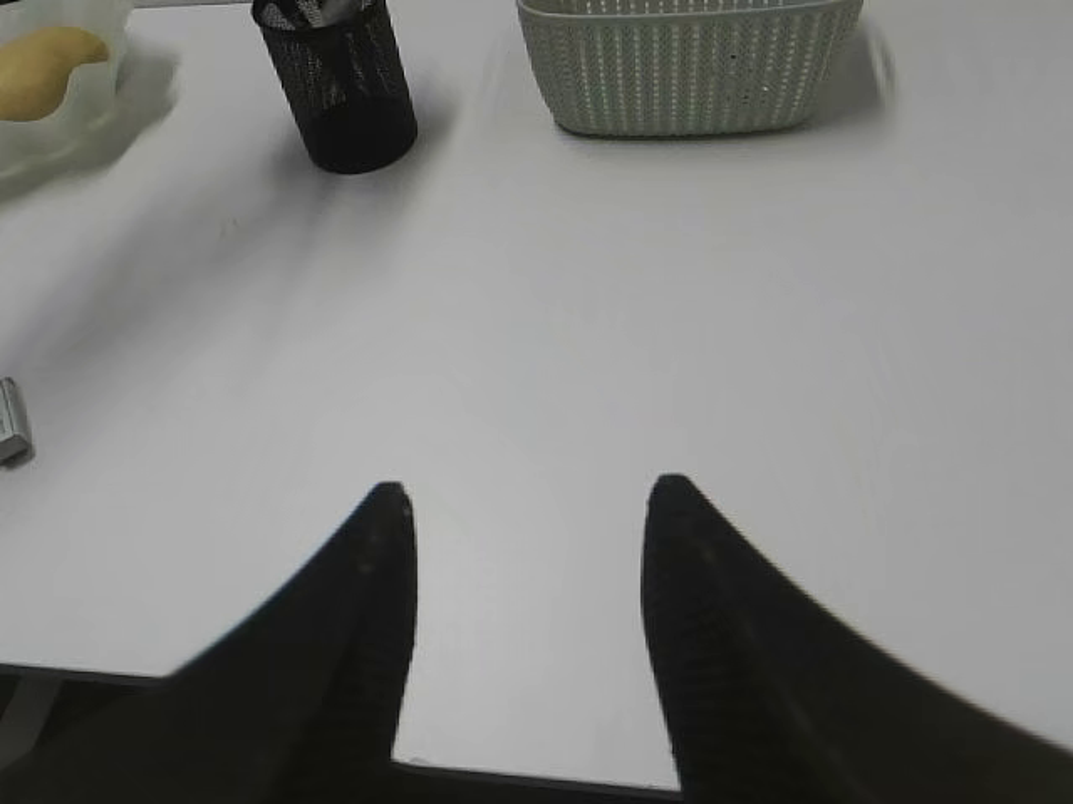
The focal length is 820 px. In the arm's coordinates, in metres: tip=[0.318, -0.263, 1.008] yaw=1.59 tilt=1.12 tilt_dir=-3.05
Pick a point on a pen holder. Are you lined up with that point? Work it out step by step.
Pen holder: at (342, 84)
Where the gripper would land if it went straight down: below the image
Offset right in the image ≈ -0.126 m
Offset up in the image ≈ 0.377 m
Image right, in the arm's axes = (cos(yaw), sin(yaw)) = (cos(1.59), sin(1.59)) = (-0.019, 1.000)
Image up, in the arm's axes = (-sin(yaw), cos(yaw)) = (-1.000, -0.019)
Move = offset right × image right + offset up × image up = -0.126 × (-0.019, 1.000) + 0.377 × (-1.000, -0.019) = (-0.375, -0.133) m
Target = tip + move = (0.318, -0.263) + (-0.375, -0.133) = (-0.057, -0.396) m
Length of the move = √((-0.375)² + (-0.133)²) = 0.398 m
Lined up (within 0.02 m)? 0.398 ≥ 0.02, so no
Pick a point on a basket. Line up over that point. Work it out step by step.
Basket: at (688, 67)
Where the gripper would land if it went straight down: below the image
Offset right in the image ≈ 0.072 m
Offset up in the image ≈ 0.361 m
Image right, in the arm's axes = (cos(yaw), sin(yaw)) = (cos(1.59), sin(1.59)) = (-0.019, 1.000)
Image up, in the arm's axes = (-sin(yaw), cos(yaw)) = (-1.000, -0.019)
Move = offset right × image right + offset up × image up = 0.072 × (-0.019, 1.000) + 0.361 × (-1.000, -0.019) = (-0.362, 0.065) m
Target = tip + move = (0.318, -0.263) + (-0.362, 0.065) = (-0.044, -0.198) m
Length of the move = √((-0.362)² + 0.065²) = 0.368 m
Lined up already (within 0.02 m)? 0.368 ≥ 0.02, so no
